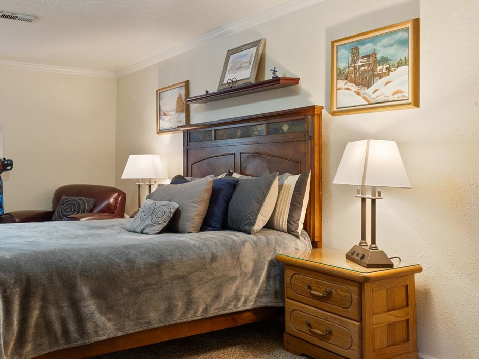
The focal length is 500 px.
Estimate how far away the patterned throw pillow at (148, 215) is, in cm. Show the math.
Edge pixels: (125, 229), (178, 204)
Actual span ~ 39.3 cm
Apparent span = sqrt((178 - 125)**2 + (229 - 204)**2) = 59 px
Depth = focal length * actual span / apparent span = 500 * 39.3 / 59 = 333.1 cm
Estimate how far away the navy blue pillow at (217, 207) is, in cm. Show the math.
Edge pixels: (227, 177), (211, 230)
Actual span ~ 38.9 cm
Apparent span = sqrt((227 - 211)**2 + (230 - 177)**2) = 55 px
Depth = focal length * actual span / apparent span = 500 * 38.9 / 55 = 353.6 cm
